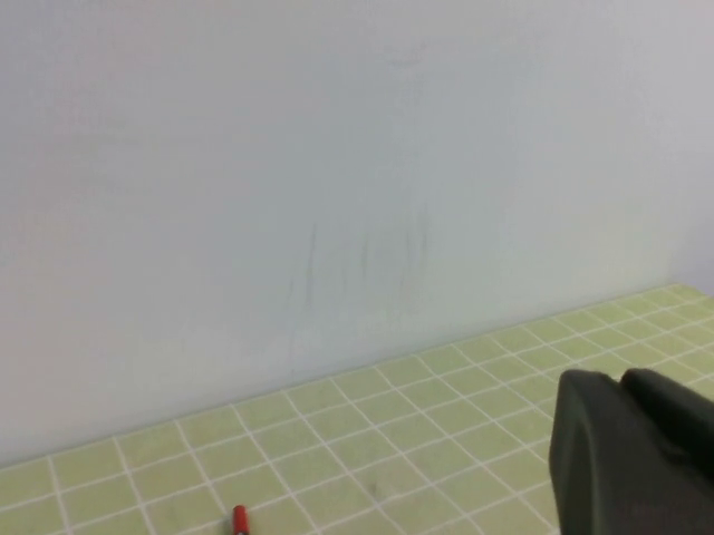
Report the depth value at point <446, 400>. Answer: I'd say 60.3 centimeters.
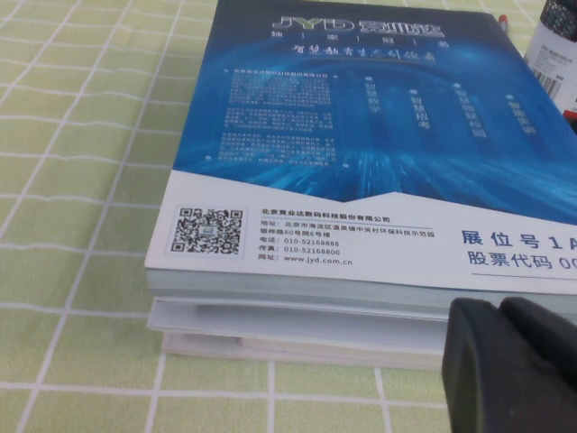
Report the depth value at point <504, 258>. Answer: I'd say 22.7 centimeters.
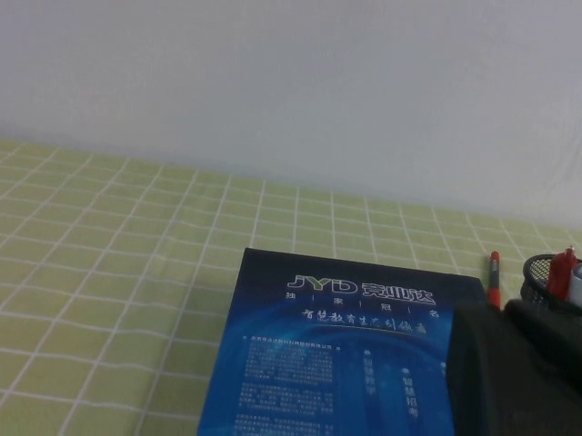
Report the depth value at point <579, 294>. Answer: I'd say 39.4 centimeters.
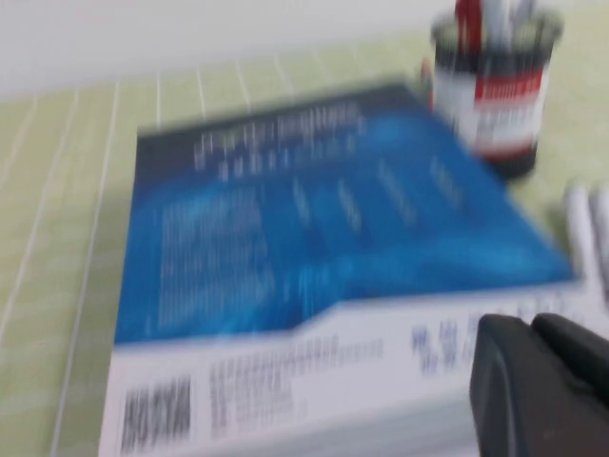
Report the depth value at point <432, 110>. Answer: I'd say 40.7 centimeters.
